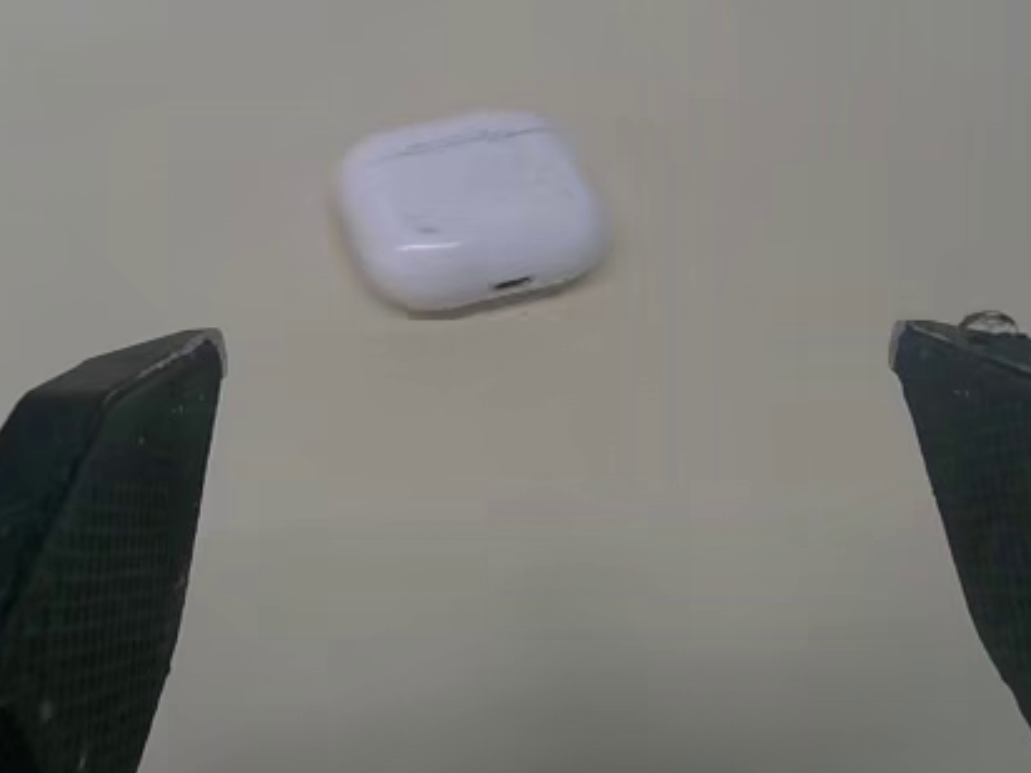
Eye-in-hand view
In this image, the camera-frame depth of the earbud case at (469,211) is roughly 20.8 cm.
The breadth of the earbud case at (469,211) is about 5.3 cm.
